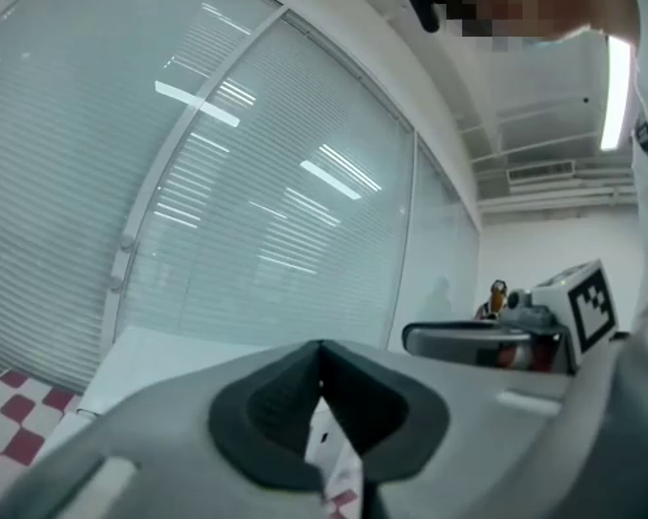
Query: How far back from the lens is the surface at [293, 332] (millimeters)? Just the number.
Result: 670
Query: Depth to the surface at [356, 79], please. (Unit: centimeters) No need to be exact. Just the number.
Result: 87
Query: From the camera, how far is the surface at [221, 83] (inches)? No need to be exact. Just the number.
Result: 18
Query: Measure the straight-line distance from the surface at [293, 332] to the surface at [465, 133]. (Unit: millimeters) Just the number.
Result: 3165
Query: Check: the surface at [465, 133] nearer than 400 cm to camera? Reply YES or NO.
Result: YES
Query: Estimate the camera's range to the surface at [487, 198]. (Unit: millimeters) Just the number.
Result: 2575
